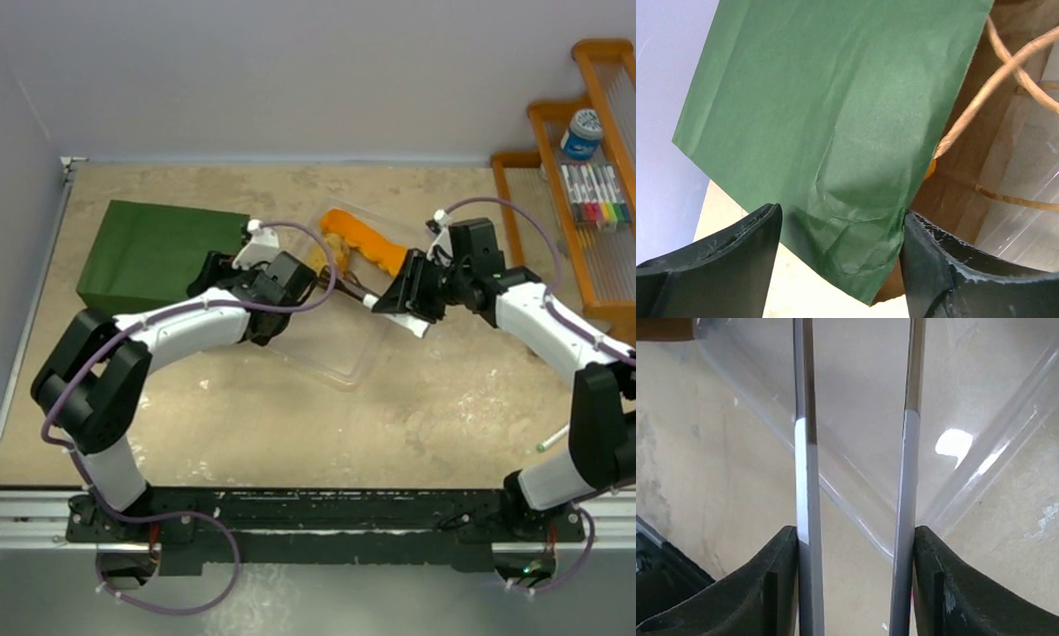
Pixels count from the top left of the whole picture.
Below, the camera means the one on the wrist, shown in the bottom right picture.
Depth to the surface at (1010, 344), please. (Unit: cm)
That's 20.8 cm.
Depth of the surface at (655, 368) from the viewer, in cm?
About 46.1 cm.
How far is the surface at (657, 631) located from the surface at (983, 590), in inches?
I'd say 2.3 in.
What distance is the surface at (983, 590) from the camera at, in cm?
I'd say 9.0 cm.
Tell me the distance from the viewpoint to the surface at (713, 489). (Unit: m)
0.458 m, roughly.
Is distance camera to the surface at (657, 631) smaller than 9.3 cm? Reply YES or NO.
YES
